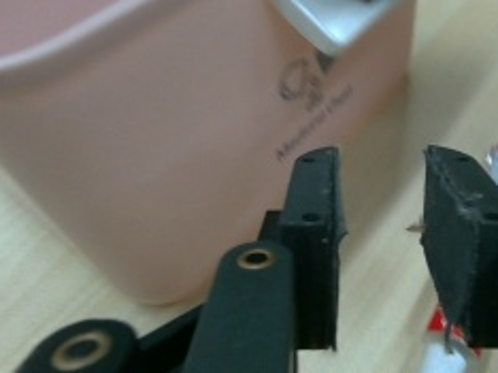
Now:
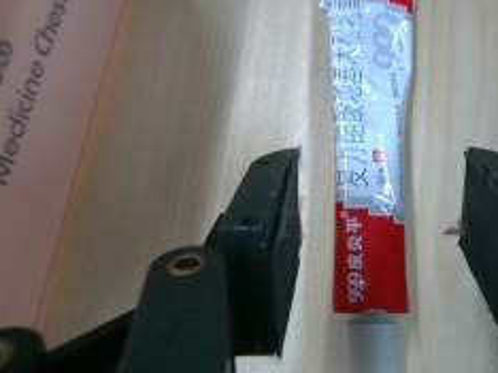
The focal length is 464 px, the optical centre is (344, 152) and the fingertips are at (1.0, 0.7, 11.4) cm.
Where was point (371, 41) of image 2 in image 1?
out of view
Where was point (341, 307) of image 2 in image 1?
[433, 327]
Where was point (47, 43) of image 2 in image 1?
[334, 108]
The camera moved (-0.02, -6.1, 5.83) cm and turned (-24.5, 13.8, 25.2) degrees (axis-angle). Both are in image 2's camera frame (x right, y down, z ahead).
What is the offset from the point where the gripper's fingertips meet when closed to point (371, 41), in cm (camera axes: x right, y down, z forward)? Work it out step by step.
Match in image 1: out of view, so can't triangulate
Depth by eye: about 15.0 cm
Right of the camera = (x - centre x) * depth / focal length = (371 - 344) * 15.0 / 464 = 0.9 cm
Down from the camera = (y - centre y) * depth / focal length = (41 - 152) * 15.0 / 464 = -3.6 cm
From the fingertips = (right, down, depth) - fingertips = (0.9, -3.6, 15.0) - (1.0, 0.7, 11.4) = (-0.1, -4.3, 3.6) cm
Between the fingers? no
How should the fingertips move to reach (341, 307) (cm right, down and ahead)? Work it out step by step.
Match in image 1: (433, 327)
Lens distortion: small
With the camera's turn undone = (433, 327) rotated by (24.5, -13.8, -25.2) degrees = (339, 98)
Disparity in y = 98 - 307 = -209 px
Pixels from centre = 98 - 152 = -54 px
Depth = (focal length * move down - pixels from centre * move ahead) / disparity = (464 * (-6.1) - (-54) * 5.83) / (-209) = (-2830.4 - (-314.82)) / (-209) = -2515.58 / (-209) = 12.0 cm
Right of the camera = (x - centre x) * depth / focal length = (341 - 344) * 12.0 / 464 = -0.1 cm
Down from the camera = (y - centre y) * depth / focal length = (307 - 152) * 12.0 / 464 = 4.0 cm
From the fingertips = (right, down, depth) - fingertips = (-0.1, 4.0, 12.0) - (1.0, 0.7, 11.4) = (-1.1, 3.3, 0.6) cm
Between the fingers? no
